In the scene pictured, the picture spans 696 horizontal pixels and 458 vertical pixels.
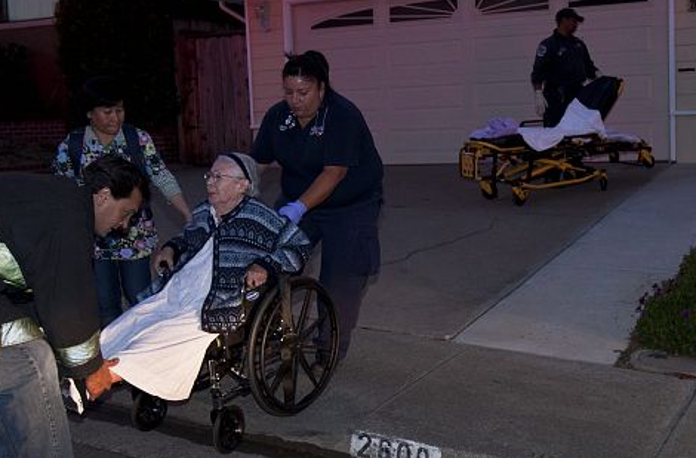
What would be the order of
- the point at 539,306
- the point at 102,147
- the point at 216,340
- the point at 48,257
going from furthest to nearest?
the point at 539,306, the point at 102,147, the point at 216,340, the point at 48,257

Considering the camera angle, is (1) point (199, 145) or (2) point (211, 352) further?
(1) point (199, 145)

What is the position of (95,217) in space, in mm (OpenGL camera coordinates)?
(-1008, 49, -3970)

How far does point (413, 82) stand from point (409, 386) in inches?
358

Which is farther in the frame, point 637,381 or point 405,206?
point 405,206

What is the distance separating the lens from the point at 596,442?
4.59m

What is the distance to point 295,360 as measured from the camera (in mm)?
5124

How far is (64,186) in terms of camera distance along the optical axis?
3.85 m

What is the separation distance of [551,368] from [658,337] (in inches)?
29.4

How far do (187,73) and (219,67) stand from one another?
551 millimetres

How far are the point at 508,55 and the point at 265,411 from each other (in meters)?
9.40

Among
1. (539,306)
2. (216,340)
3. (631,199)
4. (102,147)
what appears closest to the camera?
(216,340)

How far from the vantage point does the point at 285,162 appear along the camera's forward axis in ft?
17.8

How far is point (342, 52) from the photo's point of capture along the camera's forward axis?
48.1ft

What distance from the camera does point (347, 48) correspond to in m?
14.6

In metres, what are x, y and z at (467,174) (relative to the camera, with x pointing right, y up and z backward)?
(1.23, 0.57, -9.95)

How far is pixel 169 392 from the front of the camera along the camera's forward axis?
4.57 m

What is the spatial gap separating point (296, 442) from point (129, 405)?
1.22 m

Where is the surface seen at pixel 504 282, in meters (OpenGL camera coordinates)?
(1.22, -0.41, -7.49)

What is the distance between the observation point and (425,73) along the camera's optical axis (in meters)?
14.0

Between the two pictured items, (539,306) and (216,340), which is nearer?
(216,340)

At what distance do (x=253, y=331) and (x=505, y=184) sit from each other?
22.5 feet

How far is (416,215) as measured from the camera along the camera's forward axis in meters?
10.1
